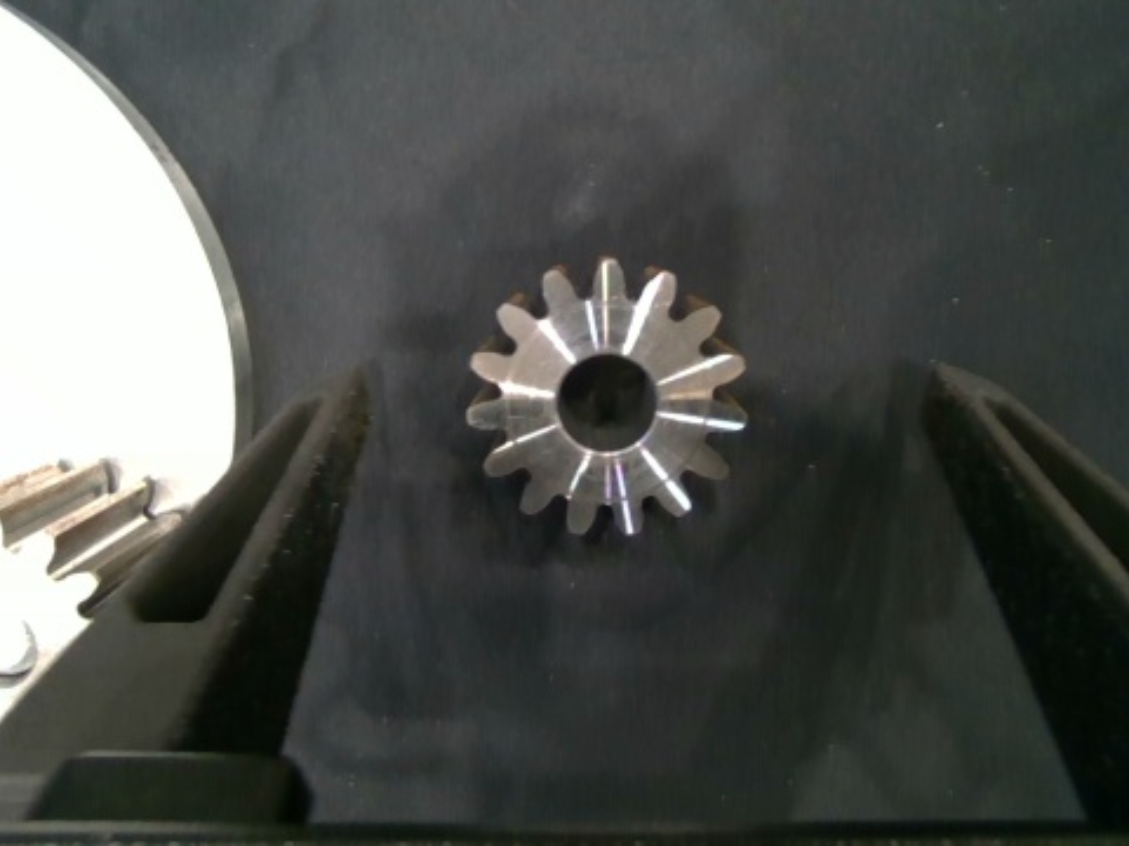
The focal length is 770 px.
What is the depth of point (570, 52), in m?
0.126
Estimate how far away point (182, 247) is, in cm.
12.8
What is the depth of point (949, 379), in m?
0.120
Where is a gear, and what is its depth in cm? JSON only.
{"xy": [603, 407], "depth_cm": 12.4}
